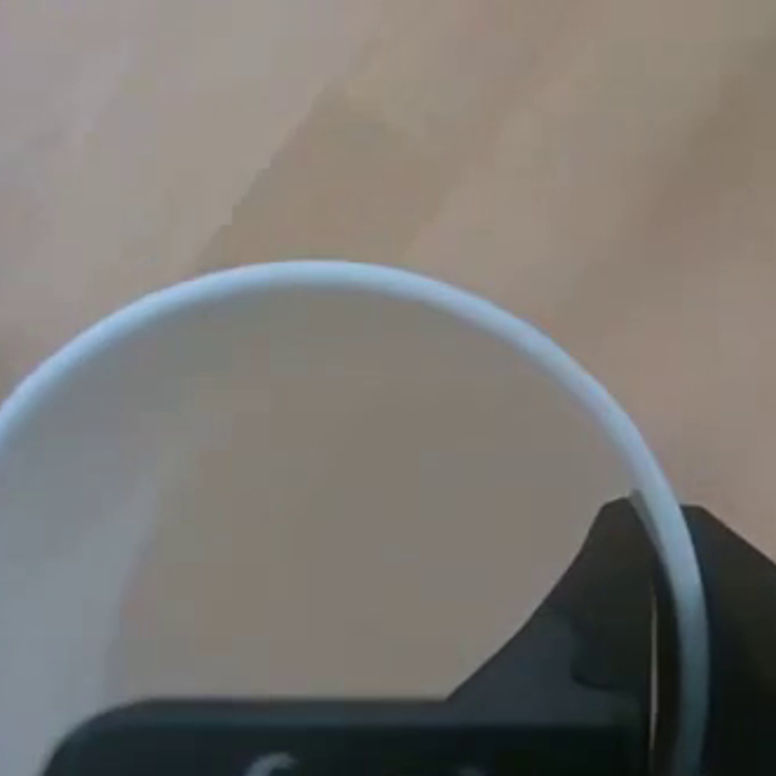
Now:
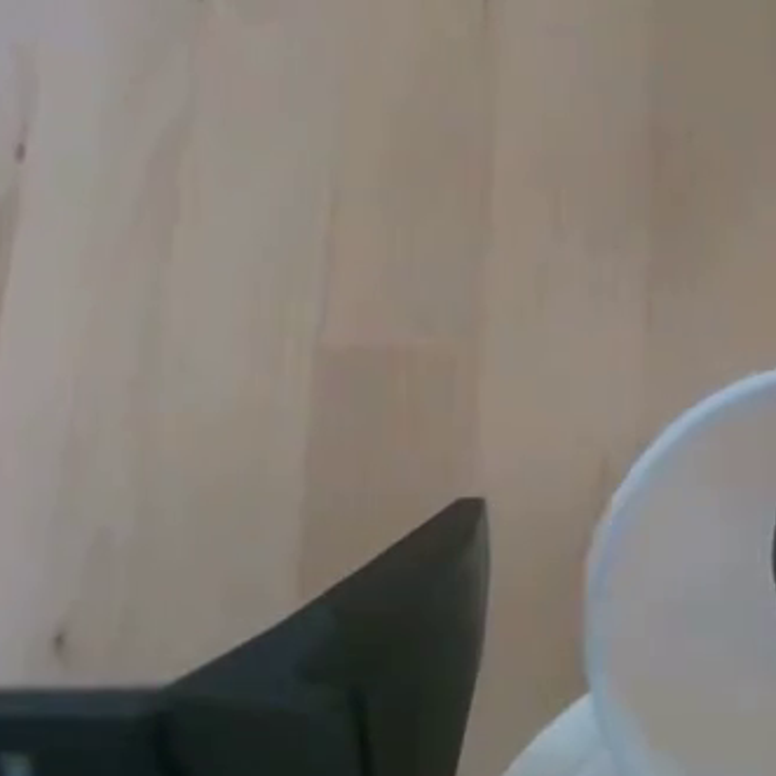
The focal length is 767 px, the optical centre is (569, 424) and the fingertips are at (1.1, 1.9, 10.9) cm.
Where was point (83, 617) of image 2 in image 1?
[4, 184]
